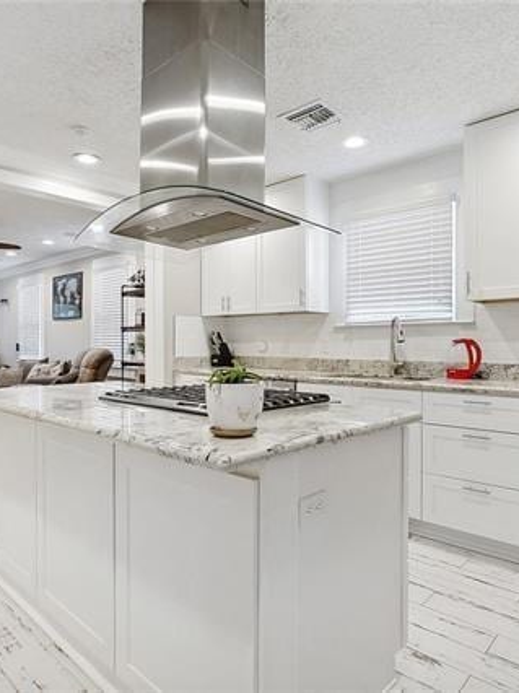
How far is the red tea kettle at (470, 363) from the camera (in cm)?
319.6
